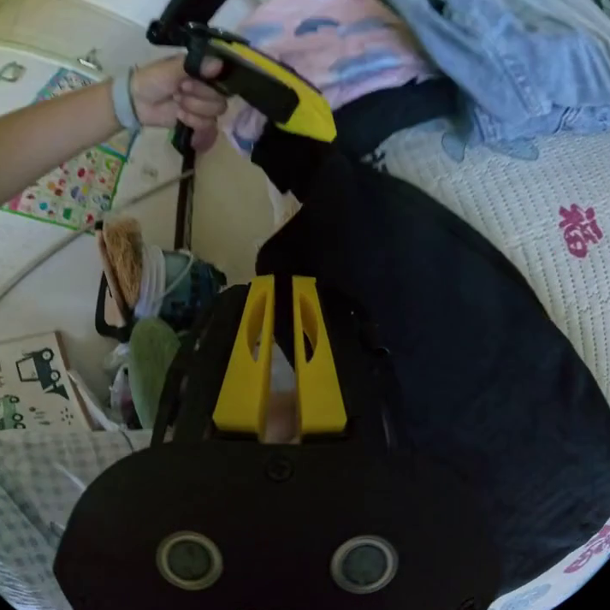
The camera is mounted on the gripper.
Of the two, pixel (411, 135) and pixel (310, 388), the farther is pixel (411, 135).
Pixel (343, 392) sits 2.8 in from the camera.
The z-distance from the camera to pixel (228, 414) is 2.4 in.
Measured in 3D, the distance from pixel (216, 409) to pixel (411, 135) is 10.1 in.
